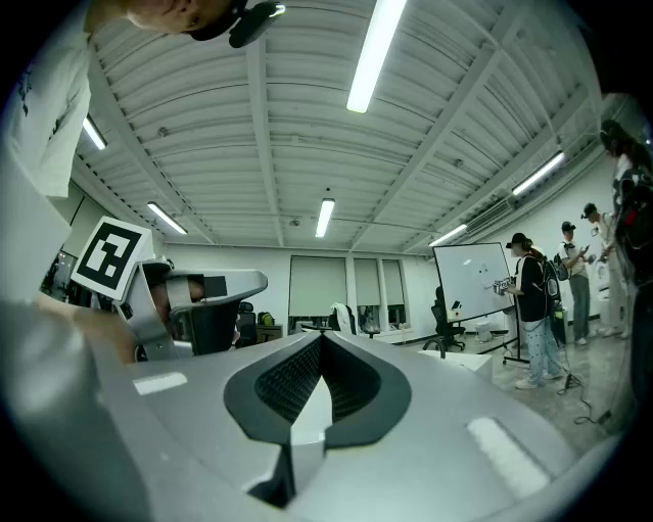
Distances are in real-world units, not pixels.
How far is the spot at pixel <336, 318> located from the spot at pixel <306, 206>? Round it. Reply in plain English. The spot at pixel <306, 206> lies at a distance from the spot at pixel <336, 318> of about 2.0 m.
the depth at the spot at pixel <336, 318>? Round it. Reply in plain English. The spot at pixel <336, 318> is at a depth of 2.2 m.
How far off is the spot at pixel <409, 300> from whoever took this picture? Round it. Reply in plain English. The spot at pixel <409, 300> has a depth from the camera of 4.2 m.
